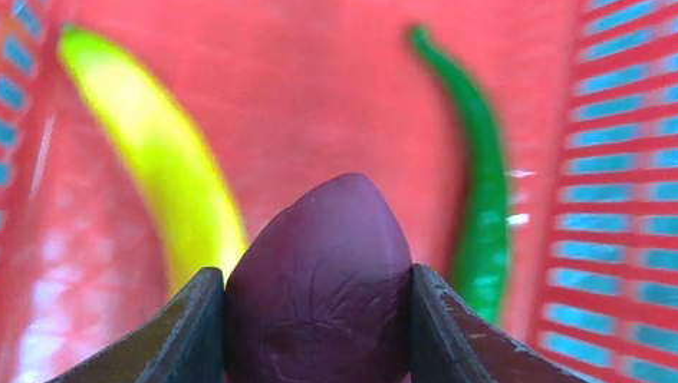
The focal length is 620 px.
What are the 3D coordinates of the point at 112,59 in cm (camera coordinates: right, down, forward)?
(-9.0, -5.2, 24.5)

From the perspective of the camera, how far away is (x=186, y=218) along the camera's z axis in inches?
9.63

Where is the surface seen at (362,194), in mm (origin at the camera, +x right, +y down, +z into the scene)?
(5, 1, 148)

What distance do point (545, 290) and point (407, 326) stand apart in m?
0.212

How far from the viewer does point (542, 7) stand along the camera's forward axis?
338mm

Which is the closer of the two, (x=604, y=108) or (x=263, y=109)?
(x=263, y=109)

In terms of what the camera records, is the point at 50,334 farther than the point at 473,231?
No

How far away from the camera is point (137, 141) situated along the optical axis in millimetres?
244

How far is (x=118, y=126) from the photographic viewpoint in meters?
0.245

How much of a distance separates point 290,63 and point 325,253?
17.3cm

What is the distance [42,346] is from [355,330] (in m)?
0.206

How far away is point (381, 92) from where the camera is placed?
0.306 m

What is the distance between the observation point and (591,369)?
0.294 m

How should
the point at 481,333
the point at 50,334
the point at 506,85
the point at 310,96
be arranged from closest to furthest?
the point at 481,333 → the point at 50,334 → the point at 310,96 → the point at 506,85

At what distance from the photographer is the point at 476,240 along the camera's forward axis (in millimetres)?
301

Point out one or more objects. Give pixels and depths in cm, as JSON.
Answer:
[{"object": "long green pepper", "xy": [484, 175], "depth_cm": 30.4}, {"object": "yellow banana", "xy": [154, 145], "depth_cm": 24.3}, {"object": "dark purple eggplant", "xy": [316, 347], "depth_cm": 13.0}]

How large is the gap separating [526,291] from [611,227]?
0.186 ft

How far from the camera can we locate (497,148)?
306mm
